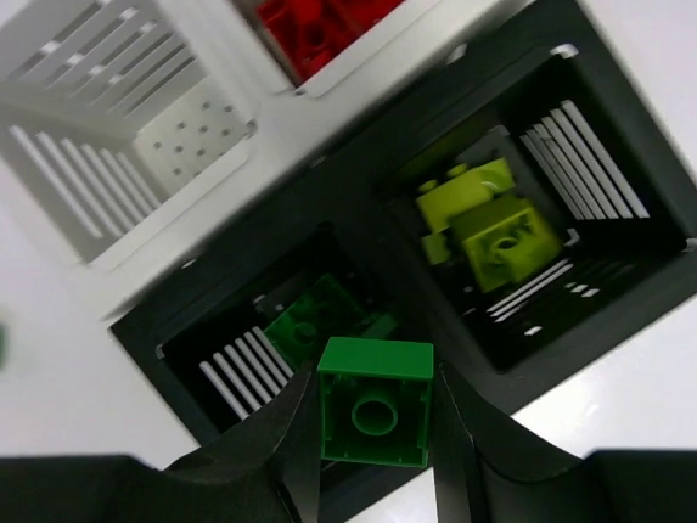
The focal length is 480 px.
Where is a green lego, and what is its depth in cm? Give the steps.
Location: (374, 382)
Edges: (369, 462), (378, 340)
Size in the image = sqrt((378 - 369)^2 + (462 - 340)^2) = 122 px
Physical size: about 3.5 cm
Depth = focal length * physical size / size in the image = 480 * 3.5 / 122 = 13.8 cm
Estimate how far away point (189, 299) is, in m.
0.163
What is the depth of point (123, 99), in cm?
22.4
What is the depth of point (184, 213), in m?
0.157
